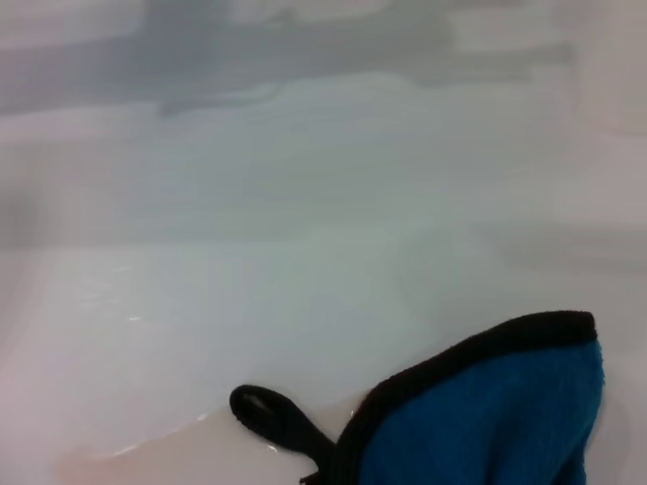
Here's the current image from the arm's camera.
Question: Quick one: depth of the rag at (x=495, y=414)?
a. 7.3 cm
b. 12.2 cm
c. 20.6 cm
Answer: c

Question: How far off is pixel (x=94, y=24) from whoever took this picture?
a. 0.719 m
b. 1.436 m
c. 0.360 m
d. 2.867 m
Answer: c

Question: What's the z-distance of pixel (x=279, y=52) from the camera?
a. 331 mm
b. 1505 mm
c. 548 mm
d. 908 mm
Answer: a

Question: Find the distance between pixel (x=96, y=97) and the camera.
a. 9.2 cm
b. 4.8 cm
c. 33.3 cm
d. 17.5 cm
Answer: c

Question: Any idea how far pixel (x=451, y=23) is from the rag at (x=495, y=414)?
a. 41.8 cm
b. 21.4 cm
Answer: b

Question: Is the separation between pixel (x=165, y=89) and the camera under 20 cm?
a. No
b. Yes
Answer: a

